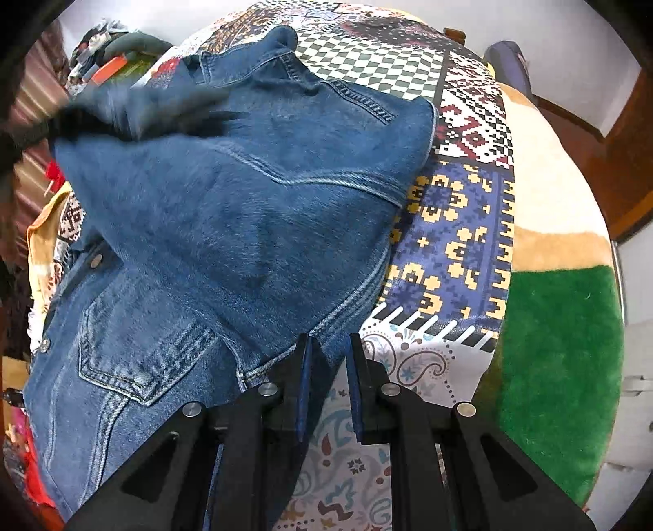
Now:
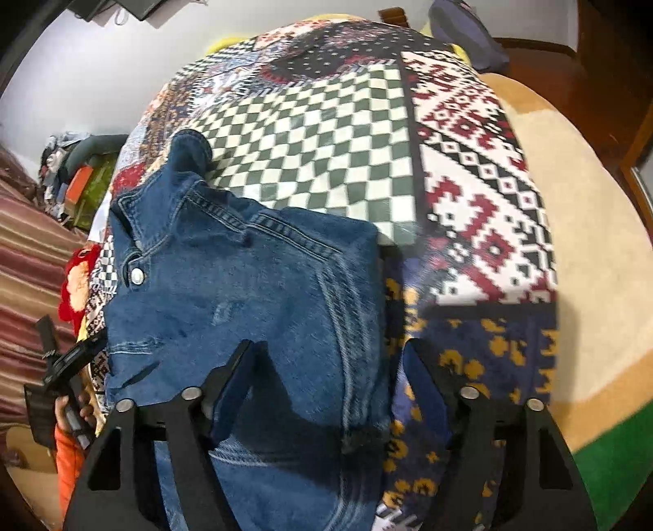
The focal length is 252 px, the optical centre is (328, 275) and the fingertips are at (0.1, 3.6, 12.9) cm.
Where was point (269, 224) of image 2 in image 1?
[338, 86]
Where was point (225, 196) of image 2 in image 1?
[304, 69]
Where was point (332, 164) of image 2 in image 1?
[383, 81]
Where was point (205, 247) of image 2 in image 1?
[275, 90]
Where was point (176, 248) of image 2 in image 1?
[245, 89]
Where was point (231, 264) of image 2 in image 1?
[291, 104]
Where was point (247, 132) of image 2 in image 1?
[324, 51]
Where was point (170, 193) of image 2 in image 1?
[266, 51]
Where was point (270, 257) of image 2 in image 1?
[330, 102]
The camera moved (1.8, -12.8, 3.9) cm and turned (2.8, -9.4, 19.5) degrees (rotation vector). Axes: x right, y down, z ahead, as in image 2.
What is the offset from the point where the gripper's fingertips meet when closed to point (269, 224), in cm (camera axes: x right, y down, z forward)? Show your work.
Match in image 1: (338, 86)
Lens distortion: too large to triangulate
Depth by eye ~ 14.9 cm
Right of the camera = (x - centre x) * depth / focal length = (269 - 328) * 14.9 / 252 = -3.5 cm
Down from the camera = (y - centre y) * depth / focal length = (224 - 275) * 14.9 / 252 = -3.0 cm
From the fingertips = (right, down, depth) - fingertips = (-3.5, -3.0, 14.9) - (0.1, 3.6, 12.9) = (-3.6, -6.6, 2.0) cm
If I closed now, would that point be between the fingertips? no
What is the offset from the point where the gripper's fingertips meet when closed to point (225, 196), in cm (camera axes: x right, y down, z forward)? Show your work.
Match in image 1: (304, 69)
Lens distortion: too large to triangulate
Depth by eye ~ 17.3 cm
Right of the camera ~ -7.8 cm
Down from the camera ~ -6.0 cm
From the fingertips = (right, down, depth) - fingertips = (-7.8, -6.0, 17.3) - (0.1, 3.6, 12.9) = (-7.9, -9.6, 4.4) cm
If I closed now, would that point be between the fingertips? no
